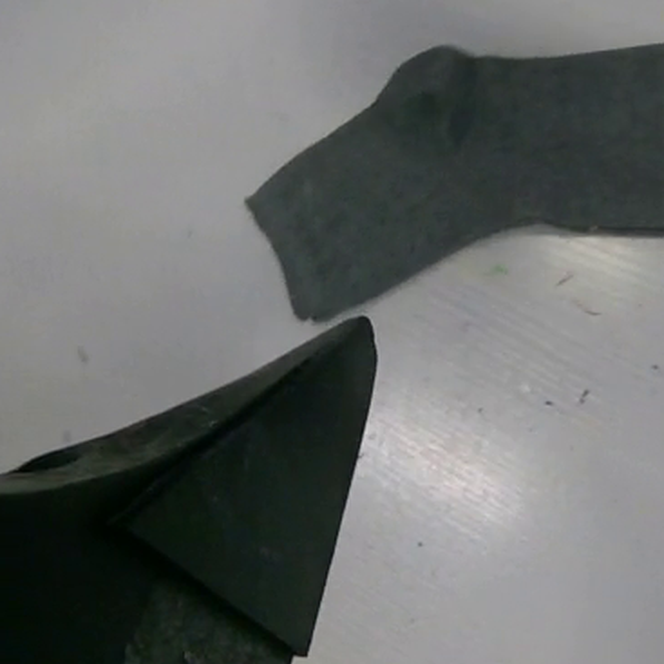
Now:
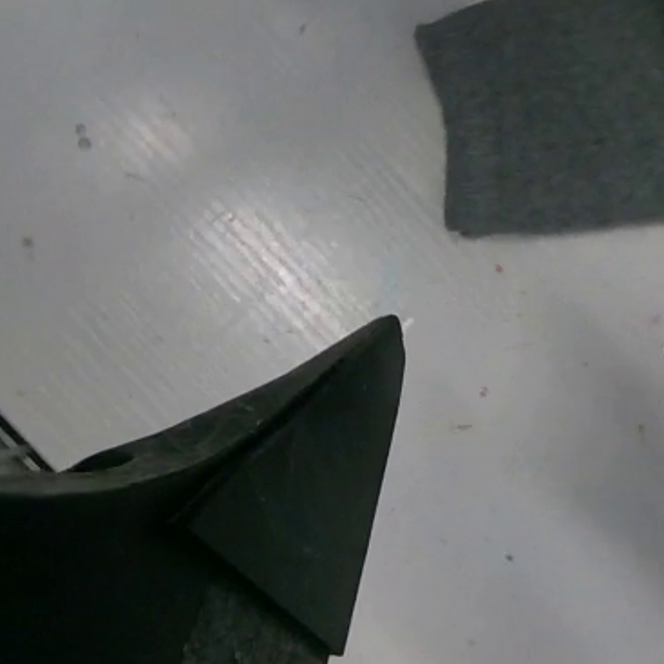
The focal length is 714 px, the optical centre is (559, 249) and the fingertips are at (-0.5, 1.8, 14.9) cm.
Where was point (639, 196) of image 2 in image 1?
[418, 246]
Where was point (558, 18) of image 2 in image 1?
[330, 158]
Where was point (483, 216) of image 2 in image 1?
[319, 302]
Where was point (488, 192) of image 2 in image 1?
[317, 285]
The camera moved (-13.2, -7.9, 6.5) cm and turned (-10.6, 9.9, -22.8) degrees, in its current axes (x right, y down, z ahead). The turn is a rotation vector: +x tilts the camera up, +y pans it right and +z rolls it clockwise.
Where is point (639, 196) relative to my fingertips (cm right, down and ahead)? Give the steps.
Same point in image 1: (418, 246)
Lens distortion: small
Without the rotation = (418, 246) rotated by (10.6, -9.9, 22.8) degrees = (322, 27)
Disparity in x = 322 - 639 = -317 px
Pixels from centre = 322 - 559 = -237 px
Depth = (focal length * move right - pixels from centre * move ahead) / disparity = (714 * (-13.2) - (-237) * 6.5) / (-317) = (-9424.8 - (-1540.5)) / (-317) = -7884.3 / (-317) = 24.9 cm
Right of the camera = (x - centre x) * depth / focal length = (639 - 559) * 24.9 / 714 = 2.8 cm
Down from the camera = (y - centre y) * depth / focal length = (196 - 249) * 24.9 / 714 = -1.8 cm
From the fingertips = (right, down, depth) - fingertips = (2.8, -1.8, 24.9) - (-0.5, 1.8, 14.9) = (3.3, -3.6, 10.0) cm
Between the fingers? no
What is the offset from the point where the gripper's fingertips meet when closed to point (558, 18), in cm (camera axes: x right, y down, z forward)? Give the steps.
Same point in image 1: (330, 158)
Lens distortion: small
Without the rotation = (330, 158) rotated by (10.6, -9.9, 22.8) degrees = (260, -110)
Disparity in x = 260 - 558 = -298 px
Pixels from centre = 260 - 559 = -299 px
Depth = (focal length * move right - pixels from centre * move ahead) / disparity = (714 * (-13.2) - (-299) * 6.5) / (-298) = (-9424.8 - (-1943.5)) / (-298) = -7481.3 / (-298) = 25.1 cm
Right of the camera = (x - centre x) * depth / focal length = (558 - 559) * 25.1 / 714 = 0.0 cm
Down from the camera = (y - centre y) * depth / focal length = (18 - 249) * 25.1 / 714 = -8.1 cm
From the fingertips = (right, down, depth) - fingertips = (0.0, -8.1, 25.1) - (-0.5, 1.8, 14.9) = (0.5, -9.9, 10.2) cm
Between the fingers? no
